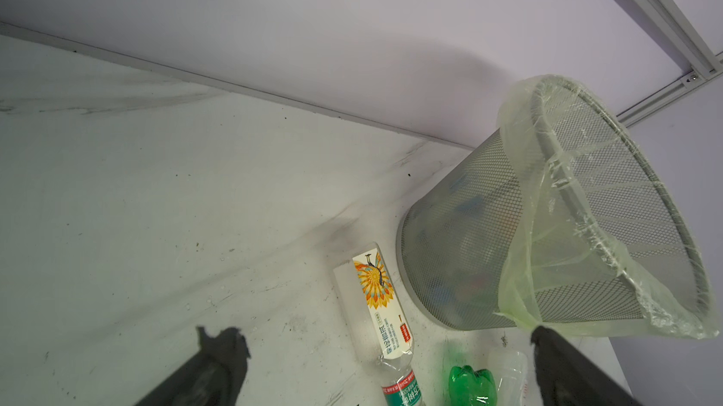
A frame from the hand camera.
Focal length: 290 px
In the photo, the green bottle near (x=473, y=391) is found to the right of the gripper.
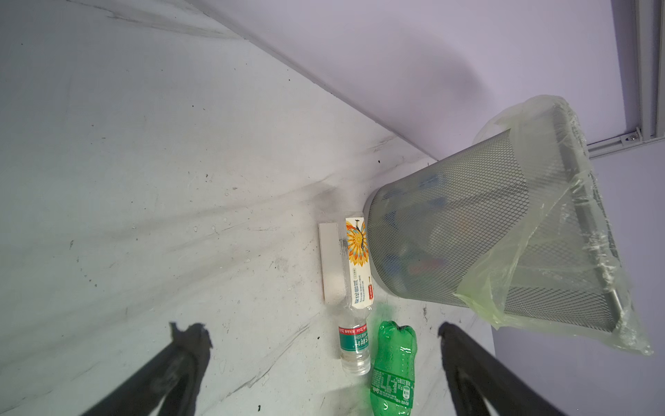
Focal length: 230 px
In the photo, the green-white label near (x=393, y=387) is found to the right of the gripper.
